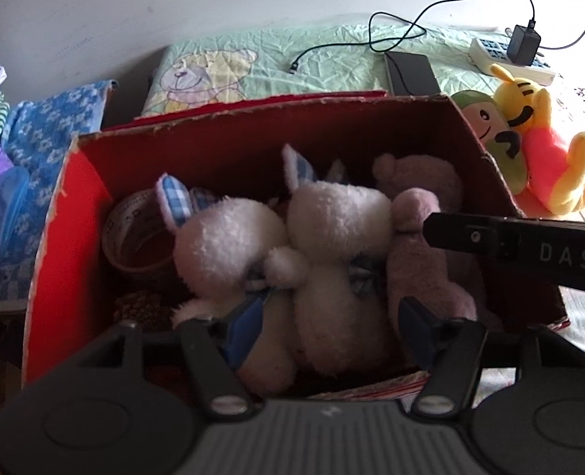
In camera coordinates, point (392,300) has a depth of 18.0 centimeters.
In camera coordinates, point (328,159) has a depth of 27.2 centimeters.
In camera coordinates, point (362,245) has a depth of 18.9 centimeters.
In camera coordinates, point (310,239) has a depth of 19.4 centimeters.
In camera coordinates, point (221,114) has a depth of 22.4 centimeters.
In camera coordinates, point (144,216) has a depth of 29.2 centimeters.
